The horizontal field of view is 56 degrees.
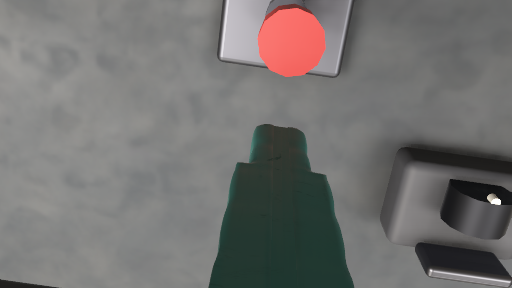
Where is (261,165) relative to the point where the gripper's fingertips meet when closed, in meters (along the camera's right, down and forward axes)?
(-0.007, 0.004, -0.048)

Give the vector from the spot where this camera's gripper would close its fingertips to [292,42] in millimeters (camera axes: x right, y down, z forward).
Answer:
(7, -48, 2)

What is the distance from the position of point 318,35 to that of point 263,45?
24 mm

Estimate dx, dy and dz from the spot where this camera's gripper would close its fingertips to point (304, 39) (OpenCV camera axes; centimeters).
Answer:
(1.2, -4.9, 0.2)

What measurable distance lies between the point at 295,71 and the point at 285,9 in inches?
1.07

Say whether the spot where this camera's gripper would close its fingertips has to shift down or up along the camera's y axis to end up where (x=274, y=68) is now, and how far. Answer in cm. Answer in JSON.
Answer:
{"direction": "up", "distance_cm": 3.7}

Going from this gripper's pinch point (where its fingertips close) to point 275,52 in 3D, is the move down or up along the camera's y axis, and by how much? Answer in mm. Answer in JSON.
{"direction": "up", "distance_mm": 44}

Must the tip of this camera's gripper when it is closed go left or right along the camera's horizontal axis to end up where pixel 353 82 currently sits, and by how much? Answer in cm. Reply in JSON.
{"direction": "right", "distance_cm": 6.4}

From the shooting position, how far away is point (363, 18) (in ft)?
1.130

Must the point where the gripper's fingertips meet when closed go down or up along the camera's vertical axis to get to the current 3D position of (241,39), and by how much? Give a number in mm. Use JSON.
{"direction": "up", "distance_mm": 77}

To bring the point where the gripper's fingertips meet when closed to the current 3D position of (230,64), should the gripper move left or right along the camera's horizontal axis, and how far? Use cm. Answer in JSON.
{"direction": "left", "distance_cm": 2.8}

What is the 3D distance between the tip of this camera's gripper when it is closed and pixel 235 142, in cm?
17.5

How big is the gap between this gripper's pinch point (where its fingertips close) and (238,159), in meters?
0.180

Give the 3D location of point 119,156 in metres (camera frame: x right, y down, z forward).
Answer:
(-0.110, 0.010, 0.390)

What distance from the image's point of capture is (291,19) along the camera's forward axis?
0.679ft

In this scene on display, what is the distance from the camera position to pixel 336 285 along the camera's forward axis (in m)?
0.105

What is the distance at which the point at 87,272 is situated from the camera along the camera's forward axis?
16.96 inches

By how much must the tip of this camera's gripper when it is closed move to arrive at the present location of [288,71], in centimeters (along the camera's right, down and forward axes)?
(0.6, -3.6, 0.7)

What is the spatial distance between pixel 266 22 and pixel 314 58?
0.086 ft

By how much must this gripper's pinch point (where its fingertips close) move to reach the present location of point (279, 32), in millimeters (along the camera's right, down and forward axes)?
(1, -52, 1)
